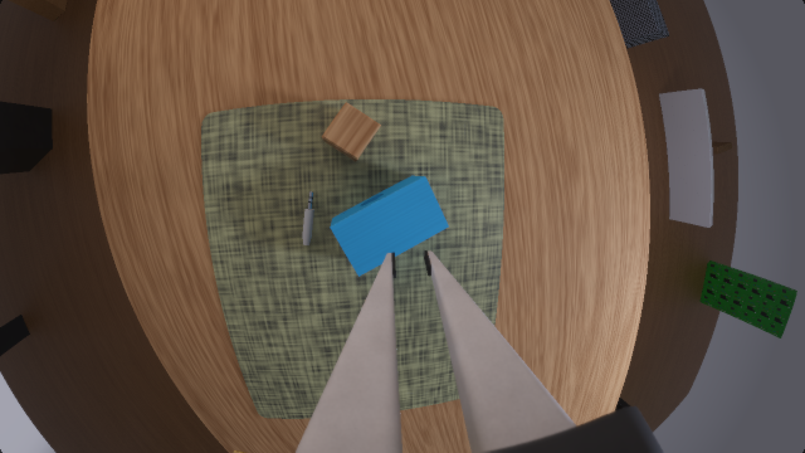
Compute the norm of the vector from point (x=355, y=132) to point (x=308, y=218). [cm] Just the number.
7.5

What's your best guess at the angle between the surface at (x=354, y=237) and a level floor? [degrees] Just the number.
0

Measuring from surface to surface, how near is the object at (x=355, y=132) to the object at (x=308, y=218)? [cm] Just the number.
3.7

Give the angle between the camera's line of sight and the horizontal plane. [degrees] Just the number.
74

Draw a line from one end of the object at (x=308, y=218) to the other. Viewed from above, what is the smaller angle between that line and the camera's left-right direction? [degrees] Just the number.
81

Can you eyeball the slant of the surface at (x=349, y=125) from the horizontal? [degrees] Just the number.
0

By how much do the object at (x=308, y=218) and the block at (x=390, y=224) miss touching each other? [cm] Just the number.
1.5

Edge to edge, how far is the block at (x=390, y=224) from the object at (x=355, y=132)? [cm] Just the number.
3.0

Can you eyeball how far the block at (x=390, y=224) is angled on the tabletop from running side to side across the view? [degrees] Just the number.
27

